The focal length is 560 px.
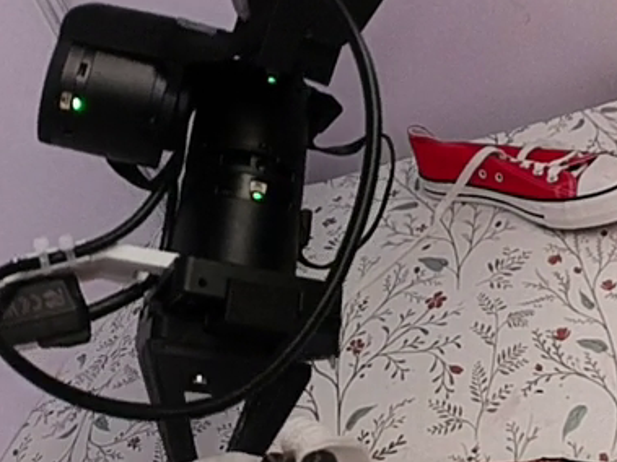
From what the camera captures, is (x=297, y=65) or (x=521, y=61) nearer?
(x=297, y=65)

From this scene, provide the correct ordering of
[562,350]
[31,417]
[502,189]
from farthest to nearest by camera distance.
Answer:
[31,417], [502,189], [562,350]

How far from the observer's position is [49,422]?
1.731 ft

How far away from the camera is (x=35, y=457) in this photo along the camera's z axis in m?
0.488

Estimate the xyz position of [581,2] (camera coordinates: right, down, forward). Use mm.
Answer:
(323, -263, 558)

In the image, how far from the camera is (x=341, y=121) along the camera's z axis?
72.1 cm

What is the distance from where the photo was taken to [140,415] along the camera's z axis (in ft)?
0.589

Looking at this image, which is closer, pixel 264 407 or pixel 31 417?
pixel 264 407

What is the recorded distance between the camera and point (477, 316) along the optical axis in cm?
41.3

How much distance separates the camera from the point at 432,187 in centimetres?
56.4

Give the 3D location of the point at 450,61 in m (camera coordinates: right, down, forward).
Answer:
(0.174, -0.206, 0.641)

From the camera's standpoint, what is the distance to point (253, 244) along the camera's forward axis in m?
0.220

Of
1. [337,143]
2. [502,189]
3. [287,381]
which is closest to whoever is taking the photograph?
[287,381]

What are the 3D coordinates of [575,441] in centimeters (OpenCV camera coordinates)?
(15.9, 12.8, 29.1)

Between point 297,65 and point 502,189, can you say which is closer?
point 297,65

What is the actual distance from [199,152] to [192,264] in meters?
0.063

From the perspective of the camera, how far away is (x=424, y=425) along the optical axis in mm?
355

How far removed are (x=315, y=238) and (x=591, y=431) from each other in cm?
37.8

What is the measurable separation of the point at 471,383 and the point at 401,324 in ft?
0.307

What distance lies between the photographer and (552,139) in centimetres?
56.0

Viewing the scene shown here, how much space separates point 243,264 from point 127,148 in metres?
0.074

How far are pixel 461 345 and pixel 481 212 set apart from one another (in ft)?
0.552

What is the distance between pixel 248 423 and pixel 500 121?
1.876ft
